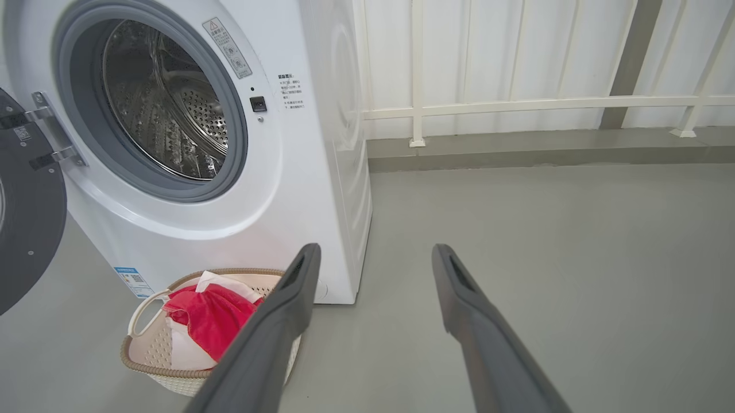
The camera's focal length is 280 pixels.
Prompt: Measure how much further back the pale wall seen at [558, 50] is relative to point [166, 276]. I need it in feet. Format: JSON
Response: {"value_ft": 1.7}

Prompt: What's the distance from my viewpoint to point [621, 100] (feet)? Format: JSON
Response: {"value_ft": 4.1}

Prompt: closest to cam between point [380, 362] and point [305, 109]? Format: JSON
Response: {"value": "point [305, 109]"}

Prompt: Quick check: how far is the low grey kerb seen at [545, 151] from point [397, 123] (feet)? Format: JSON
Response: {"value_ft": 2.4}

